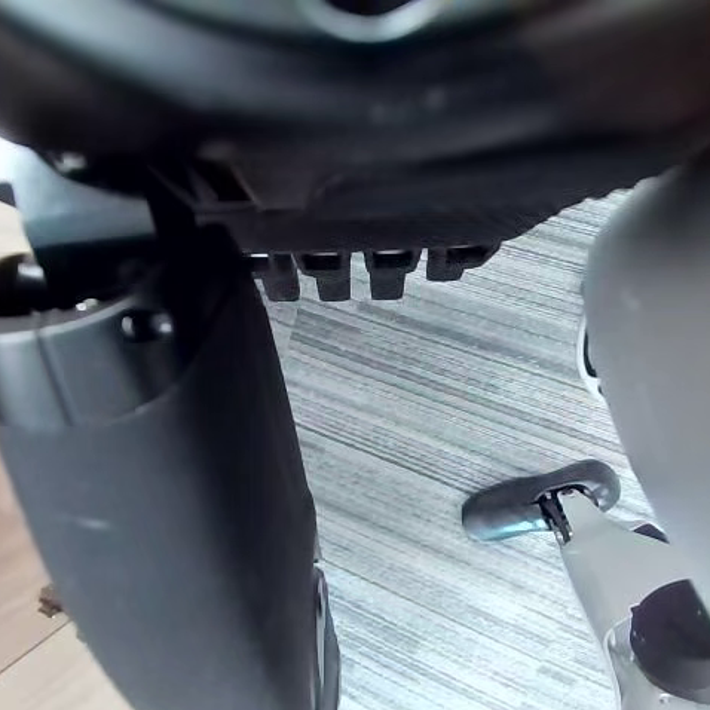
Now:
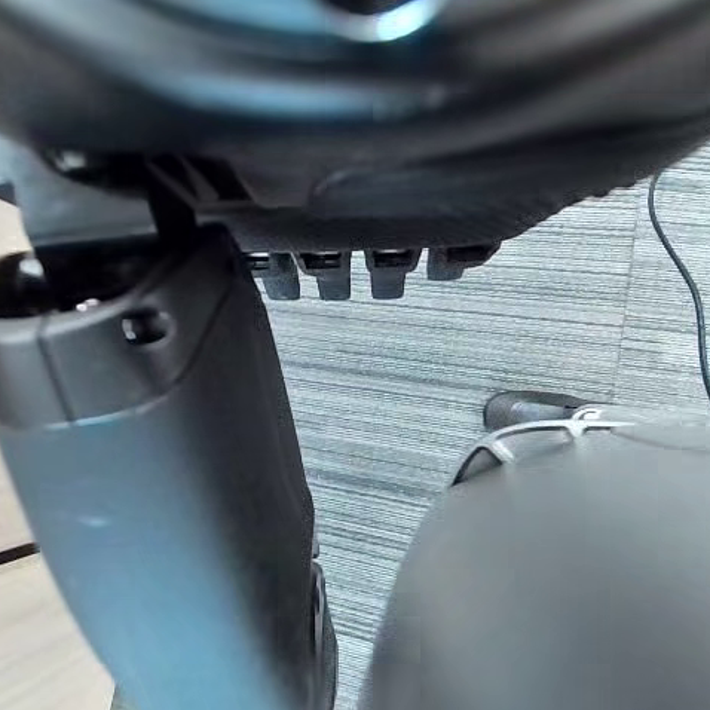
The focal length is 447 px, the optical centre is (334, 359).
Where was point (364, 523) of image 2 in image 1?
[436, 378]
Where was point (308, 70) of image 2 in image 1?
on the gripper
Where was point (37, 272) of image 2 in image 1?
on the gripper
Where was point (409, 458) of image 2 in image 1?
[494, 322]
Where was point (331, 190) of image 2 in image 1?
on the gripper
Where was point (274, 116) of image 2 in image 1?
on the gripper
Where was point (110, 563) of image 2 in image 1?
moved
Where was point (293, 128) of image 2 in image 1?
on the gripper
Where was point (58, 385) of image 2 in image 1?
on the gripper
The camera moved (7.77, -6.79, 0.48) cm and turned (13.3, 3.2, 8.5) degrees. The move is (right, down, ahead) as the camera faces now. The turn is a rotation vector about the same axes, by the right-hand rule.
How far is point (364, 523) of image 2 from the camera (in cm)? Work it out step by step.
Same point in image 1: (436, 378)
Lens distortion: small
Without the rotation = (436, 378) rotated by (-13.3, -3.2, -8.5) degrees = (423, 470)
Shift in x = 423 − 364 = 59 px
Pixels from centre = 423 − 334 = 89 px
Depth = (focal length × move right − pixels from centre × move ahead) / shift = (447 × 7.77 − 89 × 0.48) / 59 = (3473.19 − 42.72) / 59 = 3430.47 / 59 = 58.1 cm
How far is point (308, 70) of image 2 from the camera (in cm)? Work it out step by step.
Same point in image 1: it moves with the camera, so can't triangulate
Depth ≈ 4.0 cm
